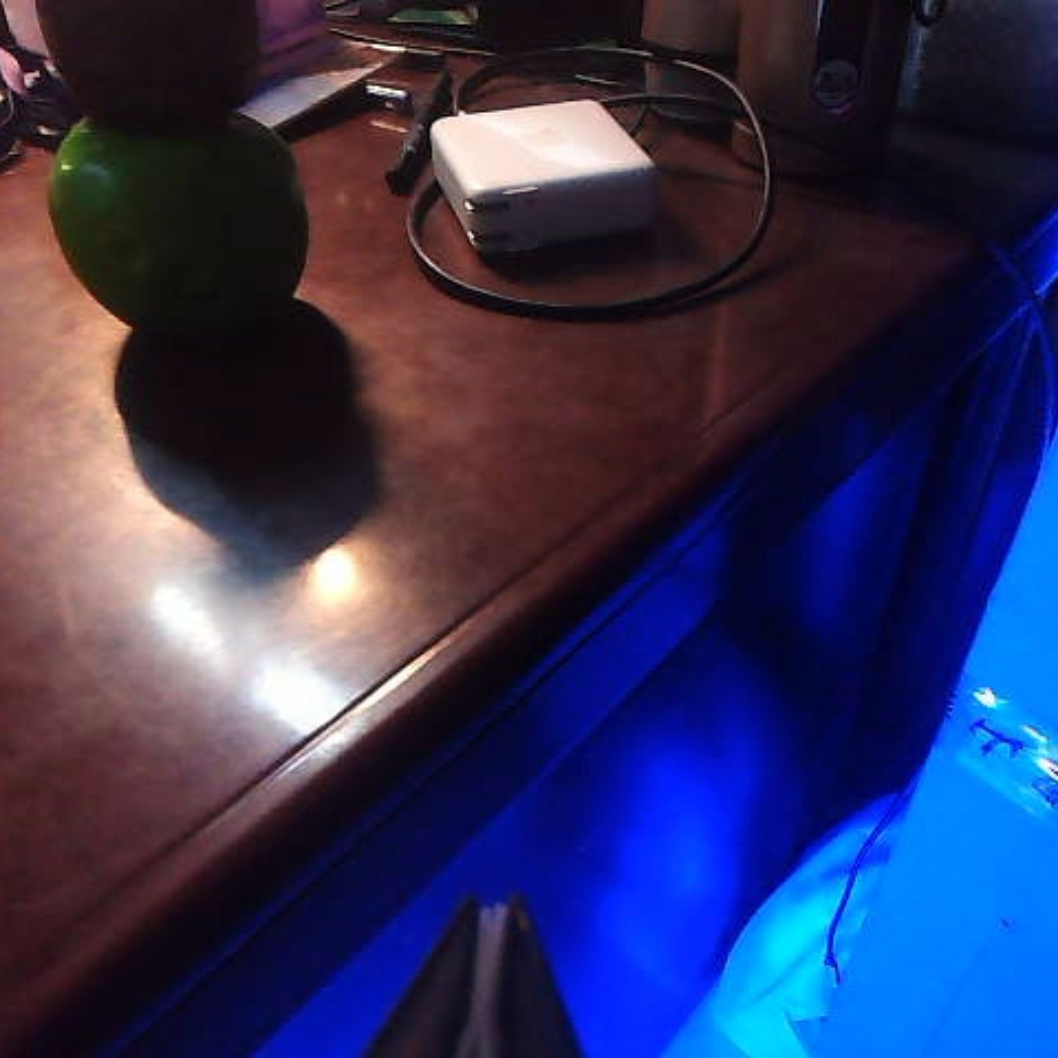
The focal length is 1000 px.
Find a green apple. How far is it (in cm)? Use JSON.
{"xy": [184, 230], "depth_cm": 31.4}
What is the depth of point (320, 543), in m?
0.273
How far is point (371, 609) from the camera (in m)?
0.253
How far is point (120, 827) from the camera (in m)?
0.205
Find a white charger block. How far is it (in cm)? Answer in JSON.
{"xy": [541, 175], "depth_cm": 39.9}
